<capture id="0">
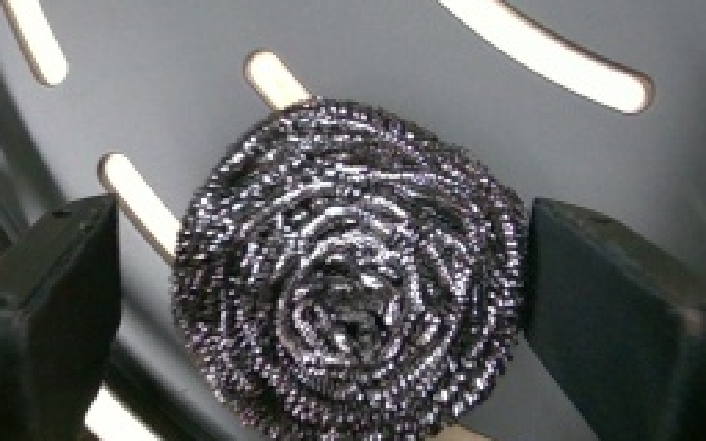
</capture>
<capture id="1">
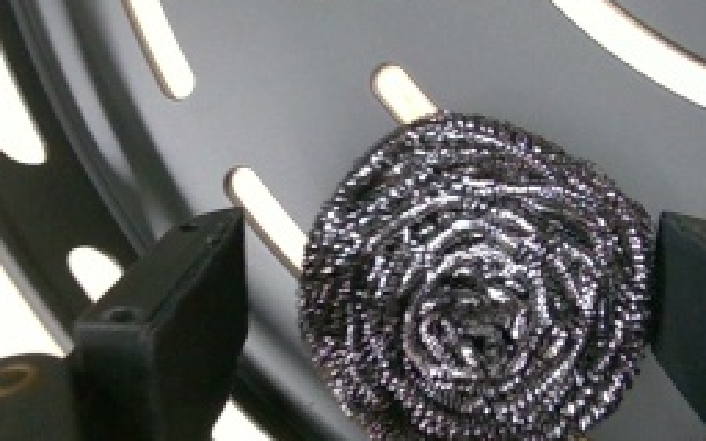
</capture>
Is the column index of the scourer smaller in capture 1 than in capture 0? no
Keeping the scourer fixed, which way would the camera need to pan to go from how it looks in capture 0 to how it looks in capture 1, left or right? left
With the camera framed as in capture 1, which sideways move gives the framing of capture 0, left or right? right
